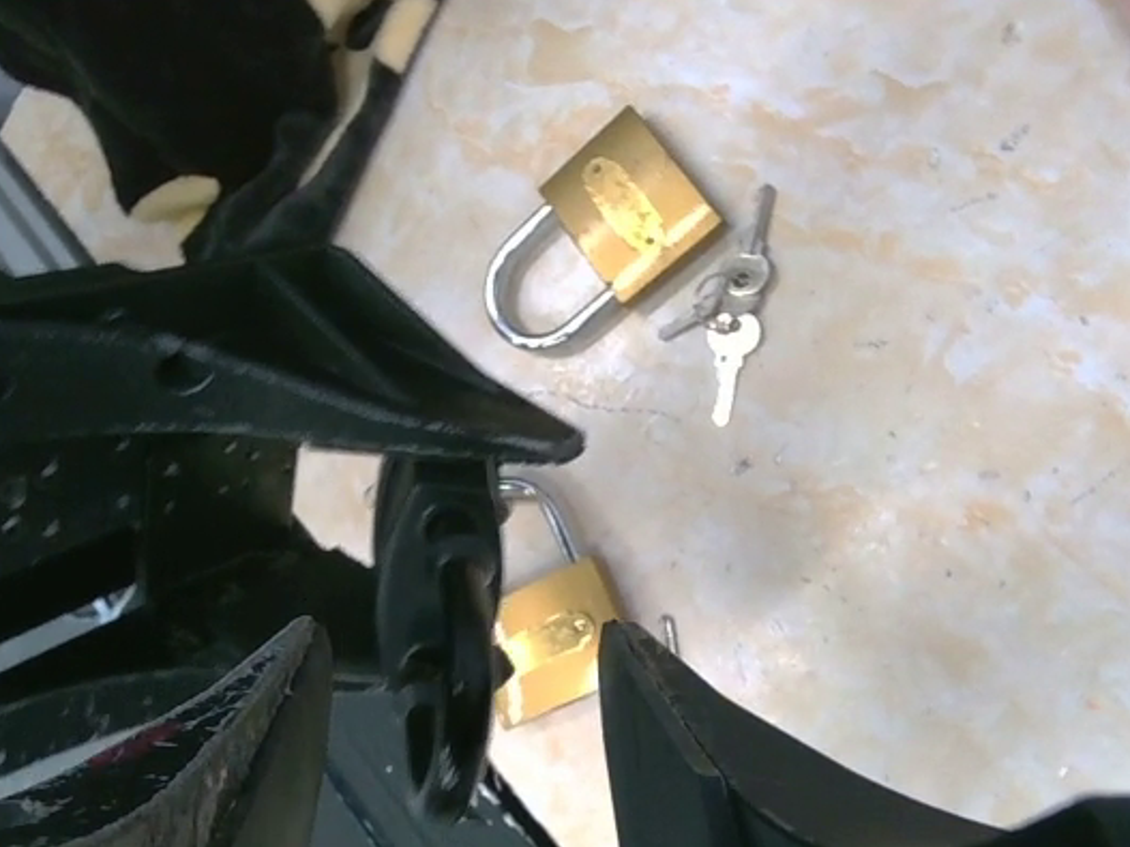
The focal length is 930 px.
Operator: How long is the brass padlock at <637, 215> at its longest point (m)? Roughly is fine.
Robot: 0.10
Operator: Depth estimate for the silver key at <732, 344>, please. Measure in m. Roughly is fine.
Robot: 0.36
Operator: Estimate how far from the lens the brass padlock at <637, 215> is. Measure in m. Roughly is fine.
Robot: 0.37
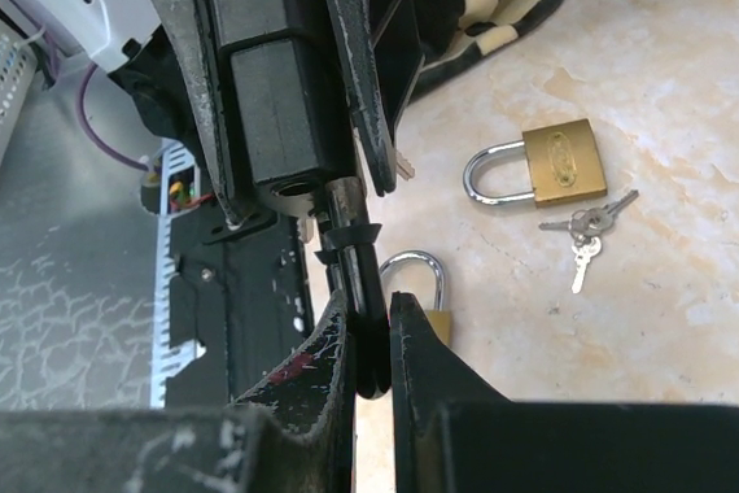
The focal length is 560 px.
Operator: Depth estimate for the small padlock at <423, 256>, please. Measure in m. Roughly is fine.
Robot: 0.41
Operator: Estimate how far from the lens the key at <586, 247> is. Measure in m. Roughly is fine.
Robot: 0.38
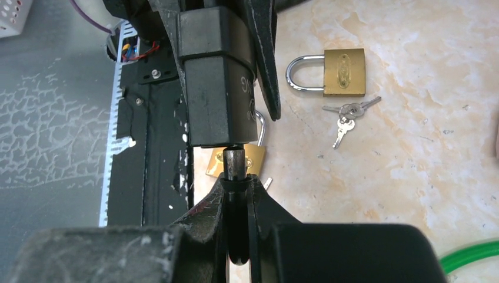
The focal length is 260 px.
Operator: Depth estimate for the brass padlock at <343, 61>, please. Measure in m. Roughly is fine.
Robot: 0.33
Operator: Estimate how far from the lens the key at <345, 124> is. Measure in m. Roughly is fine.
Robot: 0.31
